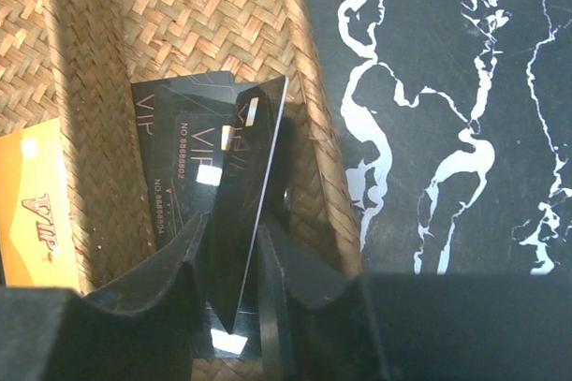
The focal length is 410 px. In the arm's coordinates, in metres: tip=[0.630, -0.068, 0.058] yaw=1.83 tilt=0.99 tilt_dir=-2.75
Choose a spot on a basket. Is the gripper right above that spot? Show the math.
Basket: at (4, 32)
Going straight down, the gripper lands at: (232, 219)
Error right in the image: about -0.126 m
Error up in the image: about 0.095 m
Image right, in the arm's axes = (cos(yaw), sin(yaw)) = (cos(1.83), sin(1.83)) = (-0.256, 0.967)
Image up, in the arm's axes = (-sin(yaw), cos(yaw)) = (-0.967, -0.256)
Move = error right * image right + error up * image up = -0.126 * (-0.256, 0.967) + 0.095 * (-0.967, -0.256) = (-0.060, -0.146) m
Goal = tip + move = (0.630, -0.068) + (-0.060, -0.146) = (0.570, -0.214) m
Distance to move = sqrt((-0.060)^2 + (-0.146)^2) = 0.158 m
Lined up (within 0.02 m)? 0.158 >= 0.02, so no
